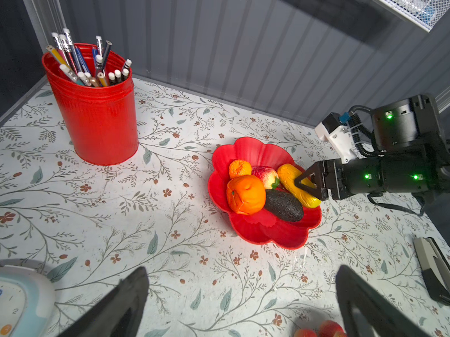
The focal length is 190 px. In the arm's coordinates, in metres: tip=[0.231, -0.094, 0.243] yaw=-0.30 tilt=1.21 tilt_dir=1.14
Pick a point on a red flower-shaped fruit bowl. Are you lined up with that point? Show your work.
Red flower-shaped fruit bowl: at (261, 228)
Where the gripper would land if lowered straight down: (184, 322)
Gap right in the picture ≈ 0.122 m
Gap up in the picture ≈ 0.140 m
Picture right, in the arm's axes = (cos(yaw), sin(yaw)) = (cos(-0.30), sin(-0.30)) = (0.955, -0.296)
Picture up, in the arm's axes = (-sin(yaw), cos(yaw)) = (0.296, 0.955)
Move = gap right · picture right + gap up · picture up = 0.122 · (0.955, -0.296) + 0.140 · (0.296, 0.955) = (0.158, 0.098) m
Target = tip + move = (0.231, -0.094) + (0.158, 0.098) = (0.389, 0.004) m
Length of the move = √(0.158² + 0.098²) = 0.186 m
Lined up (within 0.02 m)? 0.186 ≥ 0.02, so no
